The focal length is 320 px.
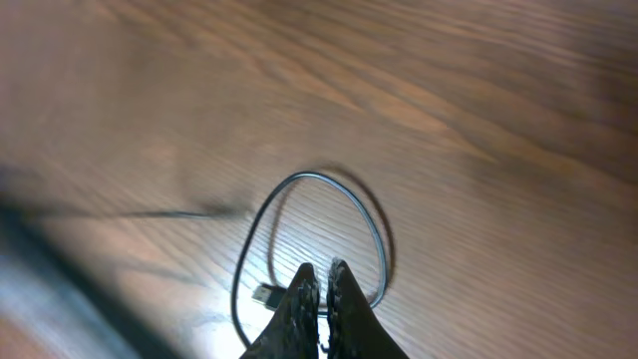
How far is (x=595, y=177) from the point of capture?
20.3 cm

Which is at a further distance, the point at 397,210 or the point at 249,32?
the point at 249,32

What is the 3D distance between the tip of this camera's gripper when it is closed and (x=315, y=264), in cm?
15.3

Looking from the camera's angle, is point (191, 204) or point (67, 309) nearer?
point (191, 204)

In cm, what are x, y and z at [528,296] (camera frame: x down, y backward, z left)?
(7.6, -20.6, -13.7)

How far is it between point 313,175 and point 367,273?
0.274 ft

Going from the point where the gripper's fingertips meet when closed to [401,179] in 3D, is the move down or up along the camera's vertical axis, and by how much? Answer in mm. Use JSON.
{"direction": "up", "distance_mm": 33}

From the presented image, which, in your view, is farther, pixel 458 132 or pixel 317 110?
pixel 317 110

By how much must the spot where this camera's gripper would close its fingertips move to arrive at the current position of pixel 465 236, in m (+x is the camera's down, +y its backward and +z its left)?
(0.005, -0.125, -0.102)

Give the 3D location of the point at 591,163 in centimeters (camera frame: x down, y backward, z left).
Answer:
(-1.0, -20.4, -17.6)

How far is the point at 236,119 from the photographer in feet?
0.91

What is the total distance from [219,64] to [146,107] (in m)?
0.08

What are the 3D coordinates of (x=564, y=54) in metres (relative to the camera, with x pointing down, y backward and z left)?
(-0.083, -0.215, -0.167)

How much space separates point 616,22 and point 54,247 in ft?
1.63

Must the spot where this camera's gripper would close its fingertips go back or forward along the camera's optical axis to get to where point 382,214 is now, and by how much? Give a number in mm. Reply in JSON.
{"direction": "forward", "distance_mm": 141}

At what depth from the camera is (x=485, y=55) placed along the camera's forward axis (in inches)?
8.98

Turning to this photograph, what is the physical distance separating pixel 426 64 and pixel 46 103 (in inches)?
15.02

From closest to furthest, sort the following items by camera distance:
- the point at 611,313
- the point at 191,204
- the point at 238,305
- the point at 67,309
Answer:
the point at 611,313 → the point at 238,305 → the point at 191,204 → the point at 67,309

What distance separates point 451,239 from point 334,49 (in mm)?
169

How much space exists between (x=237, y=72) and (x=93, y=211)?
0.635ft

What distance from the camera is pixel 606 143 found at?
203 millimetres

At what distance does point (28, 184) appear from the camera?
335 mm

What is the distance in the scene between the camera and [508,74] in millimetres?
223

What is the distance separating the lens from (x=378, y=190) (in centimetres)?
23.8

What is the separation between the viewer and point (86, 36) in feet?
1.10

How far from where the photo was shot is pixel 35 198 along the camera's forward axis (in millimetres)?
329

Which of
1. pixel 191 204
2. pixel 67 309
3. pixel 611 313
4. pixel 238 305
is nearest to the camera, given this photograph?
pixel 611 313
